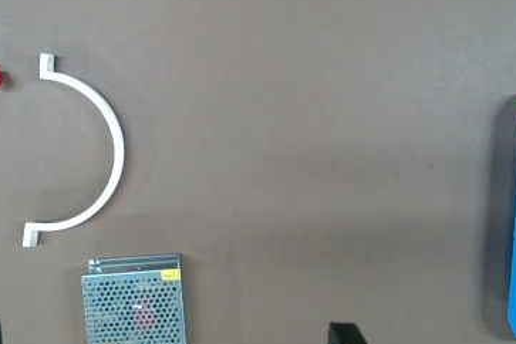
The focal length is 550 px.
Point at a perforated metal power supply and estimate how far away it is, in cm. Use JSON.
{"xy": [132, 293], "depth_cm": 54.8}
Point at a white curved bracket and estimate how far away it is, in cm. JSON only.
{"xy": [47, 60], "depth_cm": 55.0}
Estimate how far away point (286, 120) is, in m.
0.577
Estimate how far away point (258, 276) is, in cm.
58.7
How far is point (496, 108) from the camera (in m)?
0.578
